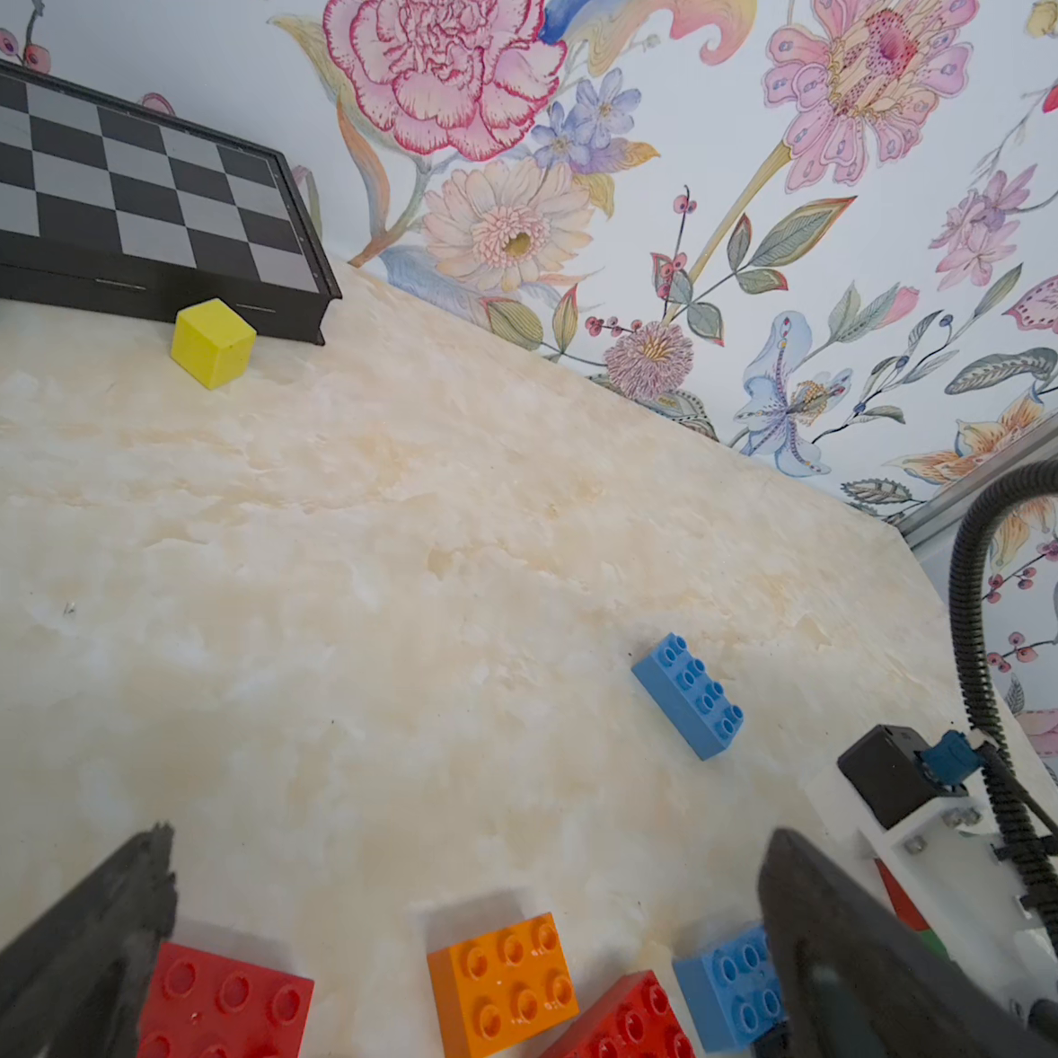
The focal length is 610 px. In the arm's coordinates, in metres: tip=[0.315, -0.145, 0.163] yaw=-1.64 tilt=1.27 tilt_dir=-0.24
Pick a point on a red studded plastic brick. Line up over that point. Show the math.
Red studded plastic brick: at (220, 1013)
Going straight down, the gripper lands at: (256, 997)
Gap right in the picture ≈ -0.009 m
Gap up in the picture ≈ -0.004 m
Picture right, in the arm's axes = (cos(yaw), sin(yaw)) = (cos(-1.64), sin(-1.64)) = (-0.069, -0.998)
Picture up, in the arm's axes = (-sin(yaw), cos(yaw)) = (0.998, -0.069)
Move = gap right * picture right + gap up * picture up = -0.009 * (-0.069, -0.998) + (-0.004) * (0.998, -0.069) = (-0.003, 0.009) m
New position = tip + move = (0.315, -0.145) + (-0.003, 0.009) = (0.312, -0.136) m
Distance to move = sqrt((-0.003)^2 + 0.009^2) = 0.009 m
Lined up before the move (within 0.02 m)? 0.009 < 0.02, so yes
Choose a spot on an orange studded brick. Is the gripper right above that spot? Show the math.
Orange studded brick: at (501, 978)
Going straight down, the gripper lands at: (256, 997)
Gap right in the picture ≈ 0.085 m
Gap up in the picture ≈ 0.010 m
Picture right, in the arm's axes = (cos(yaw), sin(yaw)) = (cos(-1.64), sin(-1.64)) = (-0.069, -0.998)
Picture up, in the arm's axes = (-sin(yaw), cos(yaw)) = (0.998, -0.069)
Move = gap right * picture right + gap up * picture up = 0.085 * (-0.069, -0.998) + 0.010 * (0.998, -0.069) = (0.004, -0.086) m
New position = tip + move = (0.315, -0.145) + (0.004, -0.086) = (0.319, -0.231) m
Distance to move = sqrt(0.004^2 + (-0.086)^2) = 0.086 m
Lined up (within 0.02 m)? 0.086 >= 0.02, so no
